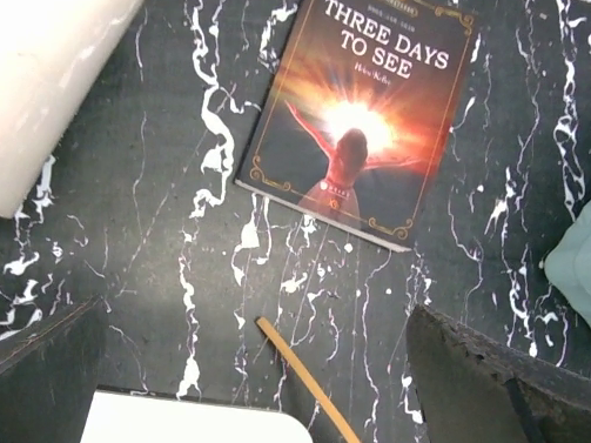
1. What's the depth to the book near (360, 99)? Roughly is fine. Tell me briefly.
Maybe 407 mm.
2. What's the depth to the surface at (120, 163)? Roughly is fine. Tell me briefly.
Maybe 349 mm.
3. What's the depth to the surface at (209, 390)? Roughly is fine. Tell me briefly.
Maybe 353 mm.
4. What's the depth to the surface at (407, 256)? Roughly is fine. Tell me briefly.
Maybe 419 mm.
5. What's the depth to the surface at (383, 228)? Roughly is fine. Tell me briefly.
Maybe 396 mm.
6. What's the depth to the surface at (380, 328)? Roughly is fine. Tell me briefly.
Maybe 403 mm.
